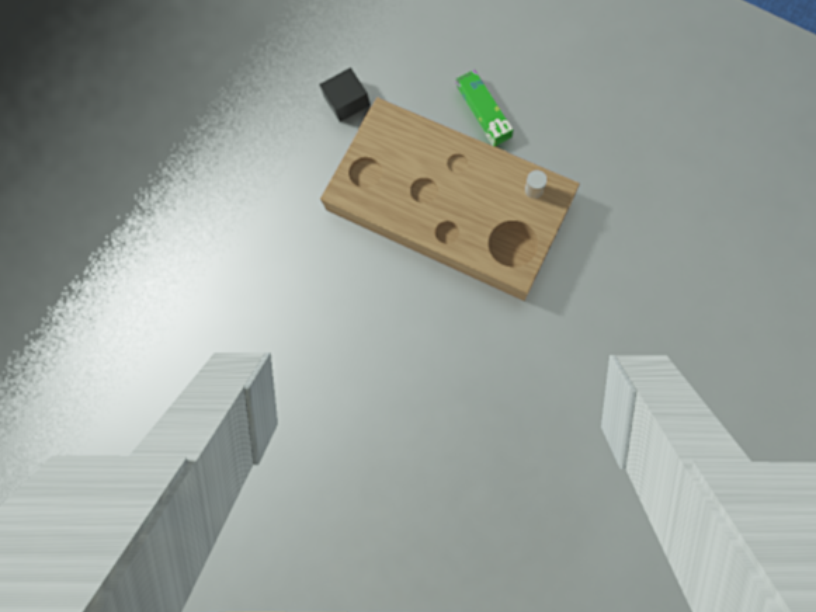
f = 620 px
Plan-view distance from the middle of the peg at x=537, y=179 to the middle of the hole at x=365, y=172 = 113 millimeters
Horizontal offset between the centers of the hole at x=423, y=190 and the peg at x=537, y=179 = 72 millimeters
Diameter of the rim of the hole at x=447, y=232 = 16 millimeters
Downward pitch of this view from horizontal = 75 deg
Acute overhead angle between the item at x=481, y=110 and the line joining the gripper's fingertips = 61 deg
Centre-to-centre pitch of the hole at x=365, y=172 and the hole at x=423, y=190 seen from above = 42 millimeters
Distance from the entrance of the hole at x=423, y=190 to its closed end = 5 millimeters
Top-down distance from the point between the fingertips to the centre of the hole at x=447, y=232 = 130 millimeters
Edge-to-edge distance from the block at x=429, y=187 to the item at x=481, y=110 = 10 millimeters
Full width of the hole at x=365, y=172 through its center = 22 millimeters
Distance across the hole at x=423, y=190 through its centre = 19 millimeters
